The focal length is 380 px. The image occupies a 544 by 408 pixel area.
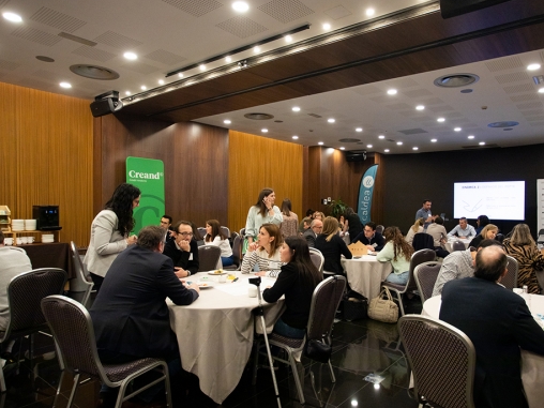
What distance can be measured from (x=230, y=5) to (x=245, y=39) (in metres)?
0.78

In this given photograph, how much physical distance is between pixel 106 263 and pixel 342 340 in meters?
2.59

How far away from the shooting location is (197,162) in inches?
386

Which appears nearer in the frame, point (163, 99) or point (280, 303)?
point (280, 303)

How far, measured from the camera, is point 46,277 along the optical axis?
3.42 metres

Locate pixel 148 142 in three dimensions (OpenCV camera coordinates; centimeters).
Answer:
(-268, -133, 878)

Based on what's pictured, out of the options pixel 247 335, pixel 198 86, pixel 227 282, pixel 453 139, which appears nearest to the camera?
pixel 247 335

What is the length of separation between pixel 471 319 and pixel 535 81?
19.5 feet

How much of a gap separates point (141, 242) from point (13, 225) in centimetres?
507

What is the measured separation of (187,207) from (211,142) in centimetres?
188

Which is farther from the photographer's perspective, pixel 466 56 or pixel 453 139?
pixel 453 139

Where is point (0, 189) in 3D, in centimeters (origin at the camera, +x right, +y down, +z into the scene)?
(-465, -24, 714)

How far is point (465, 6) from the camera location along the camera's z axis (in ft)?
10.4

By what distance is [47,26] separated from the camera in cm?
472

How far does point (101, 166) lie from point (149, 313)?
6090 millimetres

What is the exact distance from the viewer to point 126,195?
12.6ft

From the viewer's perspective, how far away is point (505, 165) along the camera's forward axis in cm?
1245

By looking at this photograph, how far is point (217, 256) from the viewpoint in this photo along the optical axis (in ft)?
17.0

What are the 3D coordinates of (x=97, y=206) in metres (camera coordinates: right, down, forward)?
(-3.49, 0.06, 8.17)

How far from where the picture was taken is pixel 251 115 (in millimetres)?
9089

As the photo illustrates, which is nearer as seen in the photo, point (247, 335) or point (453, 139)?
point (247, 335)

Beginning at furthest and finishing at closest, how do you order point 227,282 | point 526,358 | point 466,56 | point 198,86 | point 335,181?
point 335,181 → point 198,86 → point 466,56 → point 227,282 → point 526,358

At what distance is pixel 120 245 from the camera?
376 cm
